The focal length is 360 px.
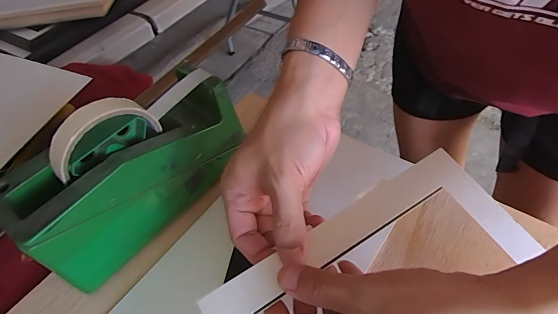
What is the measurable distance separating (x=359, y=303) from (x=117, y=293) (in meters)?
0.218

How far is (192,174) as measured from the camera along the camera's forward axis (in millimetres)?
333

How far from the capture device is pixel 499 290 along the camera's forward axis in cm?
16.8

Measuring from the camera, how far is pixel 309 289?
0.217 meters

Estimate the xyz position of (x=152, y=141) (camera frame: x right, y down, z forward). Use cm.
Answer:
(-10.6, -1.3, 30.5)

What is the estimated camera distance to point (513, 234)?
0.843 ft

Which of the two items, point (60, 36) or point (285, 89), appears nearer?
point (285, 89)

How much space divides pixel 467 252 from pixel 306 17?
0.753 feet

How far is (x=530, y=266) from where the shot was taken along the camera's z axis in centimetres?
18.6

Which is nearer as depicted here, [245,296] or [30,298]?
[245,296]

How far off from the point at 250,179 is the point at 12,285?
0.815 feet

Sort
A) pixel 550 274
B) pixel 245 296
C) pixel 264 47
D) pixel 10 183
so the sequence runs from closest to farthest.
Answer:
pixel 550 274
pixel 245 296
pixel 10 183
pixel 264 47

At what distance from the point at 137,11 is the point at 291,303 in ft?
2.077

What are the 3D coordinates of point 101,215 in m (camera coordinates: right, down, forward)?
(-0.134, 0.044, 0.277)

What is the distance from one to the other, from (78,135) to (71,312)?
0.152 metres

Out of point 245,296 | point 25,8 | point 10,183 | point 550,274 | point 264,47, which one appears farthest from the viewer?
point 264,47

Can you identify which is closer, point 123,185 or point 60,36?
point 123,185

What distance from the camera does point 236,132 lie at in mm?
364

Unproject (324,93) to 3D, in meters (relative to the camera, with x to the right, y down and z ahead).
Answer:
(0.033, -0.046, 0.259)

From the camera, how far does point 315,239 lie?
259 mm

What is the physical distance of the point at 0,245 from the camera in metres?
0.357

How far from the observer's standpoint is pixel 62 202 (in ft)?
0.847

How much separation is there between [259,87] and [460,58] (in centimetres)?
141.7
